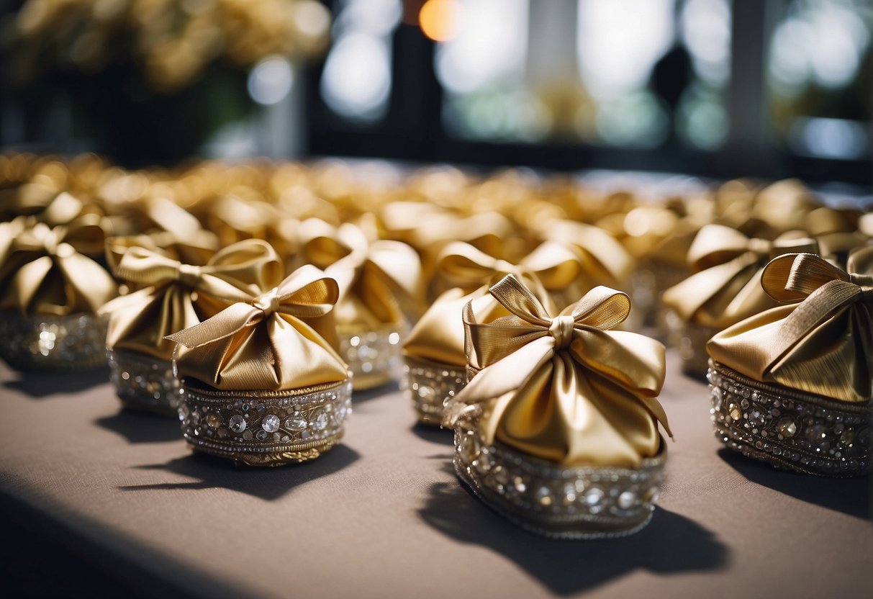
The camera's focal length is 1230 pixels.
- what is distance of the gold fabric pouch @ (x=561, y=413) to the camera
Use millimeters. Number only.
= 359
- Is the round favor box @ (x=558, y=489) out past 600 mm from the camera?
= no
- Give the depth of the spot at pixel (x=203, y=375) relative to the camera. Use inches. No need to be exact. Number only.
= 16
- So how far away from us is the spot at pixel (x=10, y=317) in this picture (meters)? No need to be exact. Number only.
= 0.53
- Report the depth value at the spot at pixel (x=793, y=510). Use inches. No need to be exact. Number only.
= 15
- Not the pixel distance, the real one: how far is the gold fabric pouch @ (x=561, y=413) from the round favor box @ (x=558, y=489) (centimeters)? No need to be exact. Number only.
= 2
